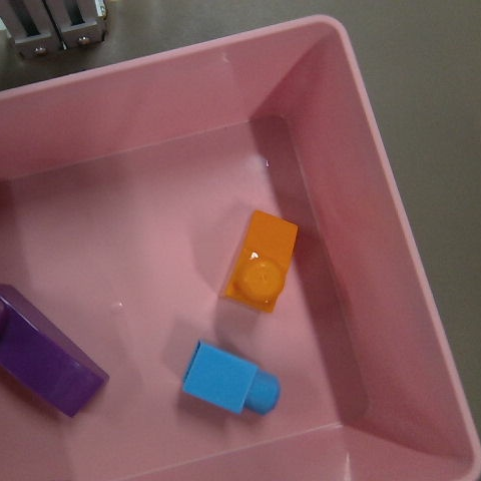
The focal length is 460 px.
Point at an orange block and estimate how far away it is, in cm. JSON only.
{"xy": [262, 261], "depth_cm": 26.8}
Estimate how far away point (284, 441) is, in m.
0.31
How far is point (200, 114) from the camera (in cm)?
31.6
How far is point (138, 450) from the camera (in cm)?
30.8
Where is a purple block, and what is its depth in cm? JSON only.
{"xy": [30, 346], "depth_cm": 28.5}
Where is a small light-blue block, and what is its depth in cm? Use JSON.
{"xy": [230, 381], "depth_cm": 28.2}
